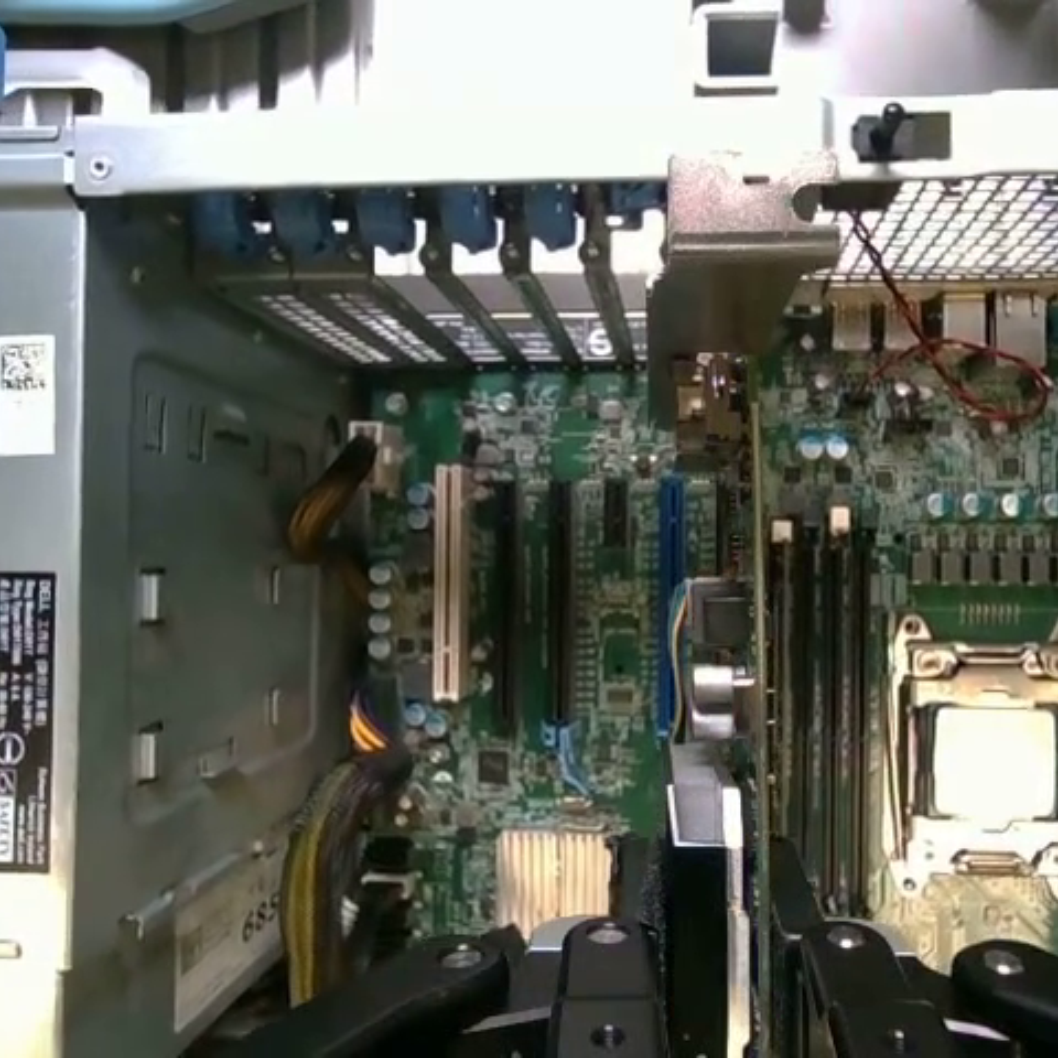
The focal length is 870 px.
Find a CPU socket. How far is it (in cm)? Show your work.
Location: (988, 732)
Edges: (991, 874), (997, 645)
Apparent size = sqrt((997 - 991)**2 + (874 - 645)**2) = 229 px
Real size ~ 8.3 cm
Depth = focal length * real size / apparent size = 870 * 8.3 / 229 = 31.5 cm
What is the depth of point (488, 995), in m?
0.089
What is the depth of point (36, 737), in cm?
18.4
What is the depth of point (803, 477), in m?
0.323
